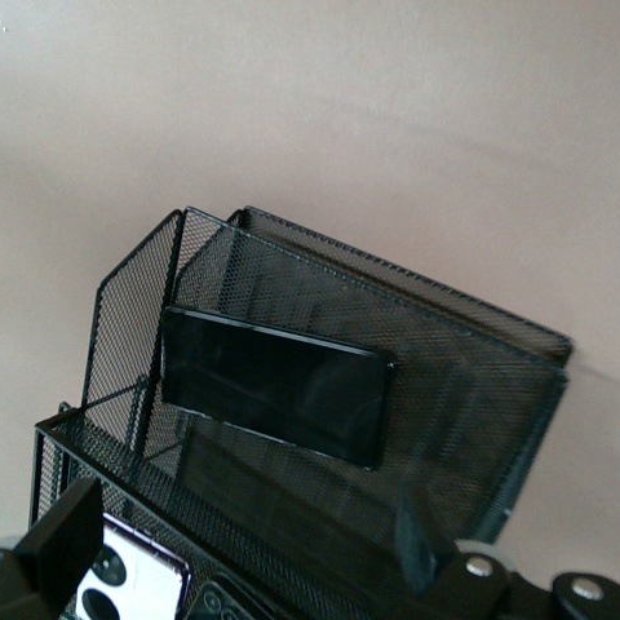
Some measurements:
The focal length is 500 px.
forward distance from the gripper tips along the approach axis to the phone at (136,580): 5.0 inches
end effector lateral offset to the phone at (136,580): Left: 3.2 inches
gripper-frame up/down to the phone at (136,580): Down: 4.7 inches
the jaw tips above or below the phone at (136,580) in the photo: Above
